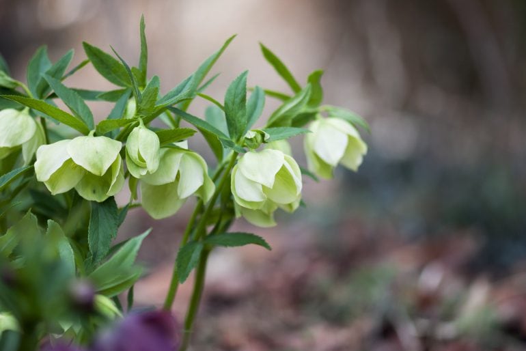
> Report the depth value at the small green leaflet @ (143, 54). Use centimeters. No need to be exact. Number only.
59
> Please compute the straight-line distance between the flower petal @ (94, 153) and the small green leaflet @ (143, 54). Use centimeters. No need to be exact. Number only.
9
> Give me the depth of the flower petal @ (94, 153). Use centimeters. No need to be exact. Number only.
53
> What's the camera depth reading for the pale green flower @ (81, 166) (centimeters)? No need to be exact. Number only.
56
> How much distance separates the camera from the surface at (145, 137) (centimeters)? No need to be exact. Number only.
54
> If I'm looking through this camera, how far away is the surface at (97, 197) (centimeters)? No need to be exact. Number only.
56
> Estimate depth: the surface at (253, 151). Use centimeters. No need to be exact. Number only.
57
